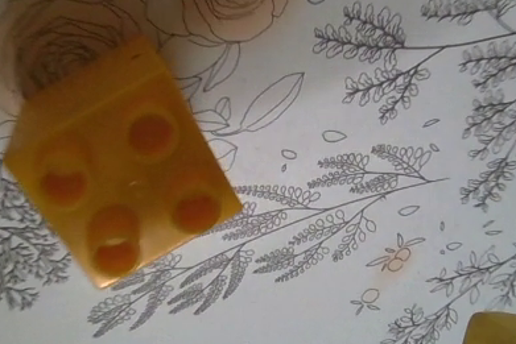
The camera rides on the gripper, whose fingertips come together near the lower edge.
The orange lego near (108, 153): how far in front of the fingers, along the direction the hand points?
0.008 m.

Before approaching the orange lego near (108, 153), how far must I move horizontally and vertically to be lined up?
0.017 m left / 0.034 m up.

